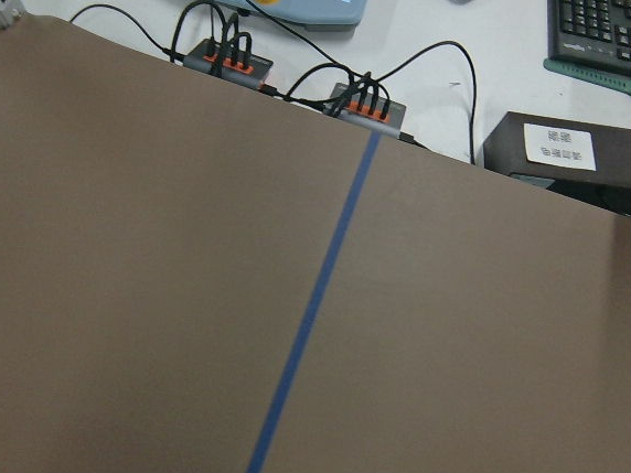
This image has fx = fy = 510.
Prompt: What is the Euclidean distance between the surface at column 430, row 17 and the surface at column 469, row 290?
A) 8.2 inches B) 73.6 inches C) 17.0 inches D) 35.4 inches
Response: C

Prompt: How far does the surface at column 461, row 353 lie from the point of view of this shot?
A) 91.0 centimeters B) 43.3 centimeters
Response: B

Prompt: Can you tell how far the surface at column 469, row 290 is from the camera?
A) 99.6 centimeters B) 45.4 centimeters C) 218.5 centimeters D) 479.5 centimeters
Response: B

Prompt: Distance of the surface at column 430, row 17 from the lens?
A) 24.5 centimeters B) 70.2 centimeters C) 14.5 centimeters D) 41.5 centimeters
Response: B

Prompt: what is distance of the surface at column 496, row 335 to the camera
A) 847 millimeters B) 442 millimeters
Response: B

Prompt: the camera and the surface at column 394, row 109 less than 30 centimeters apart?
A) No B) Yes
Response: A

